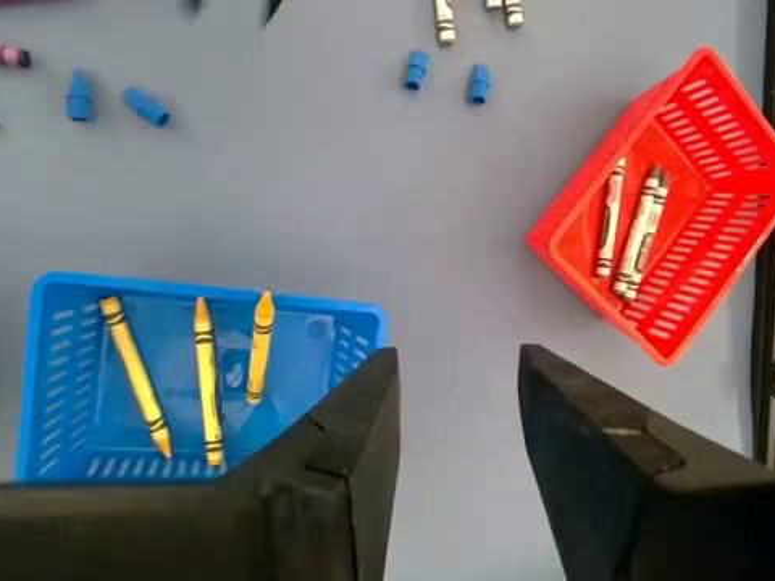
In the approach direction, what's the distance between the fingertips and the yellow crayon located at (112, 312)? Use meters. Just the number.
0.145
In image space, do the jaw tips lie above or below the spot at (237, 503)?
Above
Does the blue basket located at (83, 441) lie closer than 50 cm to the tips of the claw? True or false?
True
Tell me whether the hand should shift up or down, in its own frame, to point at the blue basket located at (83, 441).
down
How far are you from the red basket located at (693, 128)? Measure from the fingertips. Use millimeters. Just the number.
309
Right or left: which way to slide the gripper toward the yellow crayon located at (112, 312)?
left
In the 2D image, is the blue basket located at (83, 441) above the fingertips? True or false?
False
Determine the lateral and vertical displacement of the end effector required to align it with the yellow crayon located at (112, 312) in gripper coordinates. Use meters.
0.161 to the left, then 0.048 down
